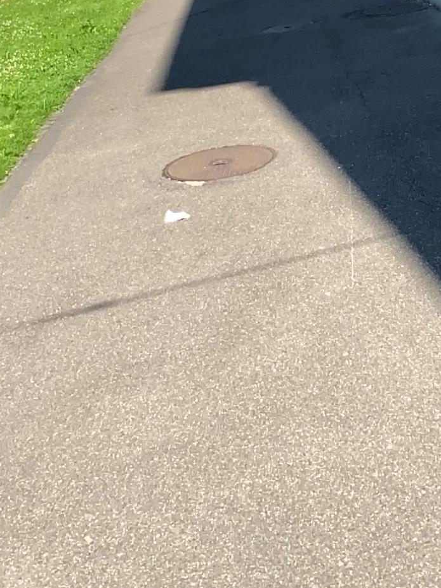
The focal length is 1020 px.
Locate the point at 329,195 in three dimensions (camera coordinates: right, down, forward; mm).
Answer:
(513, -467, 4790)

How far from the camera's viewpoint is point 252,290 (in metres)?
3.94

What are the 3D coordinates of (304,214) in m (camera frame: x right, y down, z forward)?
(0.38, -0.36, 4.60)

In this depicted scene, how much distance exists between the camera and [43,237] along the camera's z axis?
16.1ft

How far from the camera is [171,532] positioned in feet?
8.63

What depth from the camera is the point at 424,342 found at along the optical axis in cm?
330

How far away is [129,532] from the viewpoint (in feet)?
8.73

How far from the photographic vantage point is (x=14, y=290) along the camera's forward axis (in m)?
4.36

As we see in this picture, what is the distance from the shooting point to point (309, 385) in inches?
125

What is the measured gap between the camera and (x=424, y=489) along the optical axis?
2.58 m

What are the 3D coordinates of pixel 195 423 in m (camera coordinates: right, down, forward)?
(-0.07, 0.38, 3.10)

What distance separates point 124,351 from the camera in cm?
363
